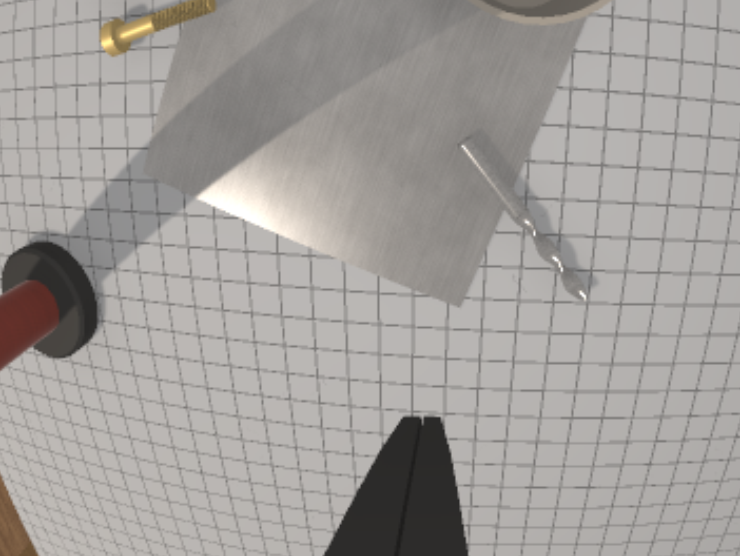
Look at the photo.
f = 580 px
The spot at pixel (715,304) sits 32.3 cm from the camera.
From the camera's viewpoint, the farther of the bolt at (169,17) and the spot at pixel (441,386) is the spot at pixel (441,386).
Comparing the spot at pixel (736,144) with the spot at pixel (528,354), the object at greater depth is the spot at pixel (528,354).
